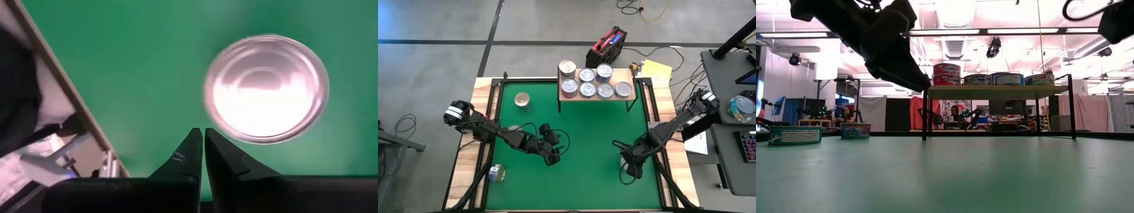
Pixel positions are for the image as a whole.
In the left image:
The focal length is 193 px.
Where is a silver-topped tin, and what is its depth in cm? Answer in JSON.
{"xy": [266, 89], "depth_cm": 14.1}
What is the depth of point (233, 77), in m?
0.145
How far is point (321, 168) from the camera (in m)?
0.183
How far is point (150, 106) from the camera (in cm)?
22.3
